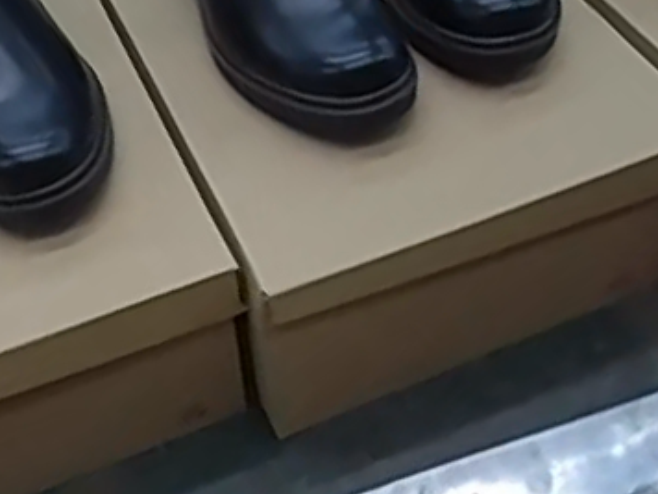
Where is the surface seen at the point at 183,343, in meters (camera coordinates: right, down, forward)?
(-0.075, 0.049, 0.545)

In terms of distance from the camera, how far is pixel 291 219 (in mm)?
531

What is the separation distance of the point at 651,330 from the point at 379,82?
0.235 m

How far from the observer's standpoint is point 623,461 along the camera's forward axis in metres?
0.552

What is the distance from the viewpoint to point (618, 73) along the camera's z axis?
582 mm

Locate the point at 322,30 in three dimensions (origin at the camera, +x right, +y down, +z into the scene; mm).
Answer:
(-4, -115, 556)

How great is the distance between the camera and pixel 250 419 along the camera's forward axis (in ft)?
1.955

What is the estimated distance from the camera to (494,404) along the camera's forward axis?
24.21 inches

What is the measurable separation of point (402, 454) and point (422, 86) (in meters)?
0.201

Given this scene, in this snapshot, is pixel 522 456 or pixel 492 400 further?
pixel 492 400

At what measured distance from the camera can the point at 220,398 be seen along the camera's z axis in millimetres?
580

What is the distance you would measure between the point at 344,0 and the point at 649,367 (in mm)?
274

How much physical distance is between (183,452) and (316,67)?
223 millimetres

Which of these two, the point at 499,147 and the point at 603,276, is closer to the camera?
the point at 499,147

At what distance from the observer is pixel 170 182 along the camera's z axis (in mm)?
540

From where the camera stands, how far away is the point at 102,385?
549 millimetres

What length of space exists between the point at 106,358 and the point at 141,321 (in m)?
0.026

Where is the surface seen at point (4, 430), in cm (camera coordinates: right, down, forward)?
(-16.7, 9.4, 54.1)

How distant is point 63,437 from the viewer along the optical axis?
55.9cm

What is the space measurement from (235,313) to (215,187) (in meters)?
0.065

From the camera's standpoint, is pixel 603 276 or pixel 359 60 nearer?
pixel 359 60
